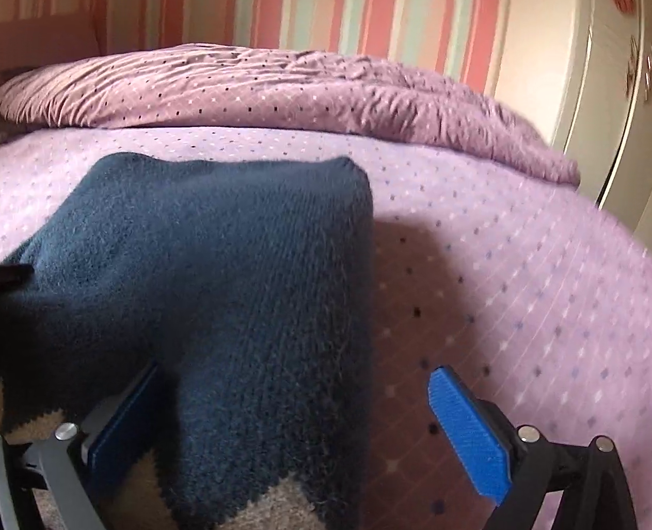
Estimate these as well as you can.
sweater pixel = (220, 270)
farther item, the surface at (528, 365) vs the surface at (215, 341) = the surface at (528, 365)
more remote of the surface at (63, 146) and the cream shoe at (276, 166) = no cream shoe visible
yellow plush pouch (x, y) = can't see any yellow plush pouch
